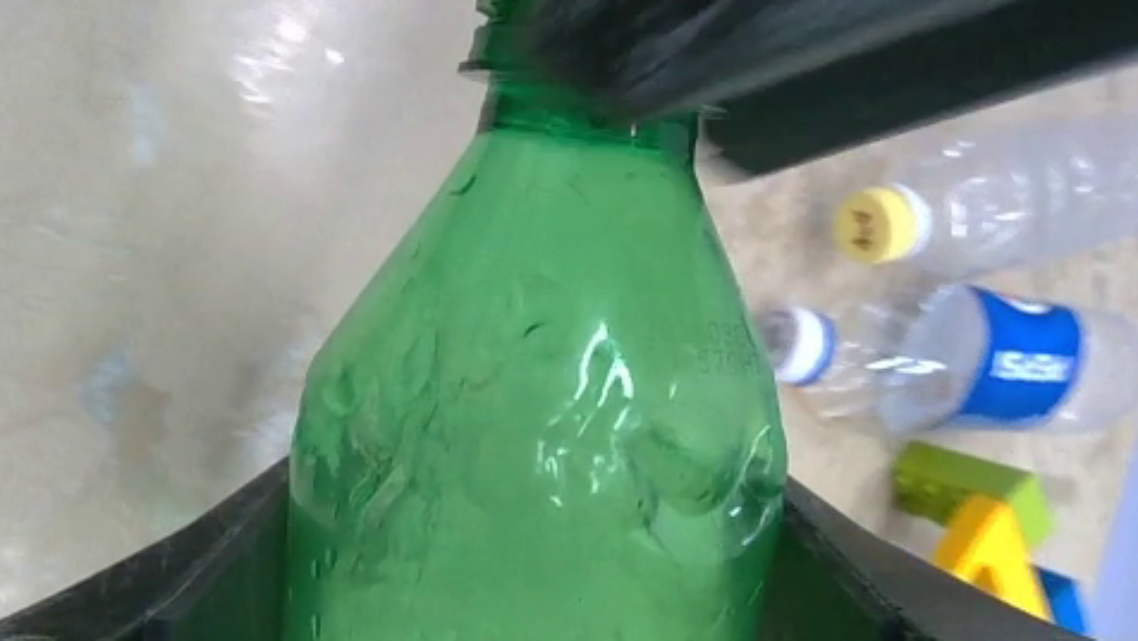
> A scan reads the image's pixels row by row starting from the top. Which does it reach first, the white cap at (799, 336) or the yellow cap at (876, 218)?
the yellow cap
> Picture a shutter sliding down over the image from the top. Which gets covered first: the white cap at (799, 336) or the yellow cap at (876, 218)?
the yellow cap
> To centre the white cap at (799, 336) in the shot, which way should the camera pan, right or left?
right
> Is the claim 'the yellow cap at (876, 218) is not on the left side of the photo' correct?
yes
